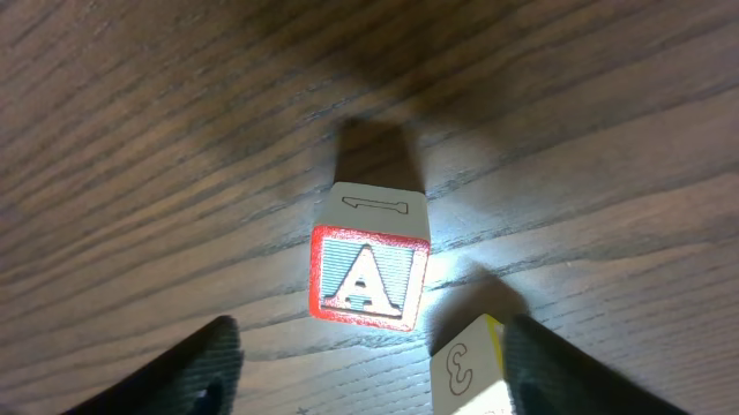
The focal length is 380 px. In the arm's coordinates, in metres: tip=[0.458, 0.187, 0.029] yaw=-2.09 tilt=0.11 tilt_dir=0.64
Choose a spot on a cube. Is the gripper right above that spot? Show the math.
Cube: pixel (371, 240)
Going straight down, the gripper lands at: (368, 325)
Gap right in the image ≈ 0.000 m
Gap up in the image ≈ 0.026 m
Image right, in the arm's axes = (cos(yaw), sin(yaw)) = (cos(-2.09), sin(-2.09)) = (-0.496, -0.868)
Image up, in the arm's axes = (-sin(yaw), cos(yaw)) = (0.868, -0.496)
Move = gap right × image right + gap up × image up = 0.000 × (-0.496, -0.868) + 0.026 × (0.868, -0.496) = (0.023, -0.013) m
New position = tip + move = (0.458, 0.187) + (0.023, -0.013) = (0.481, 0.174) m
Distance to move = √(0.023² + (-0.013)²) = 0.026 m
Lined up (within 0.02 m)? 0.026 ≥ 0.02, so no
